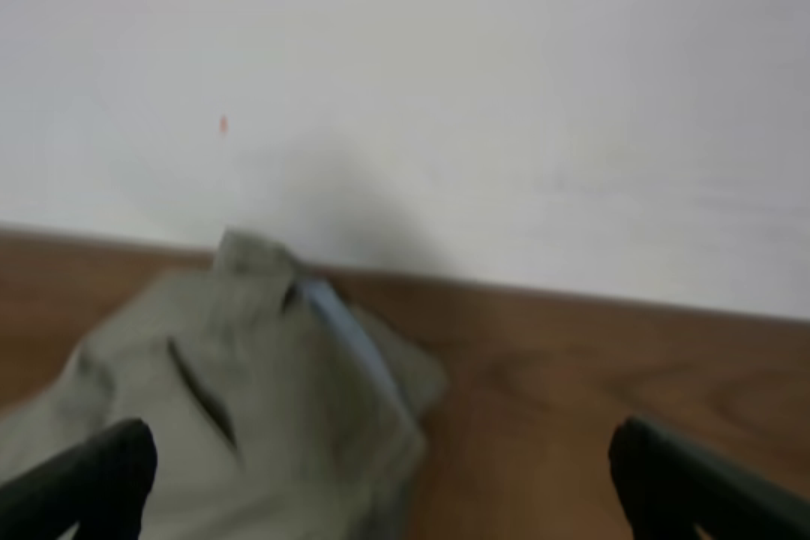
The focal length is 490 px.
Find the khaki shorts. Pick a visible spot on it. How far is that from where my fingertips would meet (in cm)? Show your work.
Where the fingertips would meet: at (380, 443), depth ≈ 9.5 cm
Khaki shorts: at (225, 405), depth ≈ 36.6 cm
Forward = object depth - fingertip depth = 36.6 - 9.5 = 27.1 cm
Right of the fingertips ≈ -11.9 cm
Down from the fingertips ≈ 6.8 cm
Straight-line distance = √(forward² + right² + down²) = √(27.1² + (-11.9)² + 6.8²) = 30.4 cm
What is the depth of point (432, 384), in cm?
40.0
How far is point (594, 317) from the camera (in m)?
0.498
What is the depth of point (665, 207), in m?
0.409
